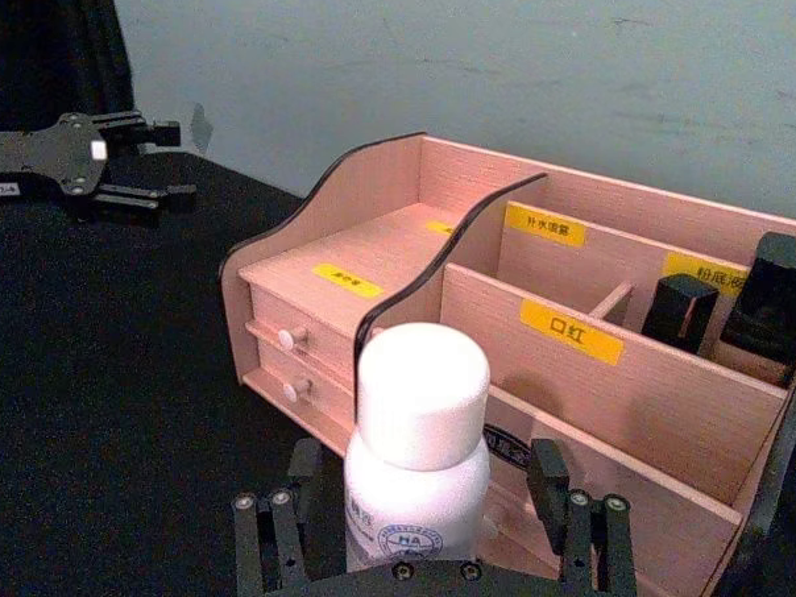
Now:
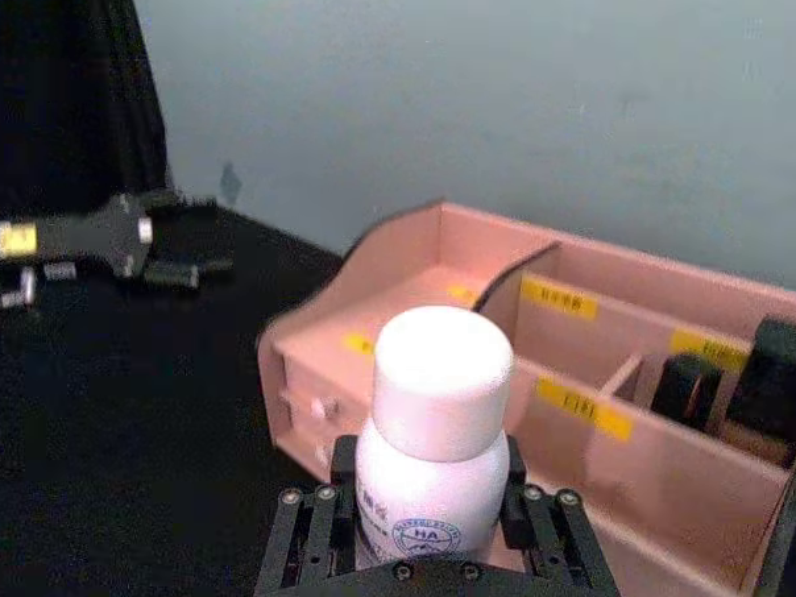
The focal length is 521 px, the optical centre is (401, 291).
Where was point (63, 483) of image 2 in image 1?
[10, 421]
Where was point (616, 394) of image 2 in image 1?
[605, 318]
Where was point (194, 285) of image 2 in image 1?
[153, 207]
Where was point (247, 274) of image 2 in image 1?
[217, 219]
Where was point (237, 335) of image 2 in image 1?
[205, 277]
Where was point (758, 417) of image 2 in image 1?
[756, 334]
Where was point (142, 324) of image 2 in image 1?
[103, 266]
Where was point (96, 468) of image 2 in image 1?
[47, 406]
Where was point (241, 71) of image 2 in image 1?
[211, 4]
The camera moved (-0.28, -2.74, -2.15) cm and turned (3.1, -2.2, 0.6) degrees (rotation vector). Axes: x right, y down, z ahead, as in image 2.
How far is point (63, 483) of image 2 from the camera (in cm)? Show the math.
Same point in image 1: (10, 421)
Lens distortion: small
Corrected for the turn = (10, 421) rotated by (-3.1, 2.2, -0.6) degrees = (36, 451)
Parallax in y = 451 - 483 = -32 px
Pixels from centre = 451 - 291 = 160 px
Depth = (focal length * move down - pixels from centre * move ahead) / parallax = (521 * (-2.74) - 160 * (-2.15)) / (-32) = (-1427.54 - (-344)) / (-32) = -1083.54 / (-32) = 33.9 cm
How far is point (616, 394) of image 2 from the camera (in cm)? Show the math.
Same point in image 1: (605, 318)
Lens distortion: small
Corrected for the turn = (605, 318) rotated by (-3.1, 2.2, -0.6) degrees = (630, 345)
Parallax in y = 345 - 394 = -49 px
Pixels from centre = 345 - 291 = 54 px
Depth = (focal length * move down - pixels from centre * move ahead) / parallax = (521 * (-2.74) - 54 * (-2.15)) / (-49) = (-1427.54 - (-116.1)) / (-49) = -1311.44 / (-49) = 26.8 cm
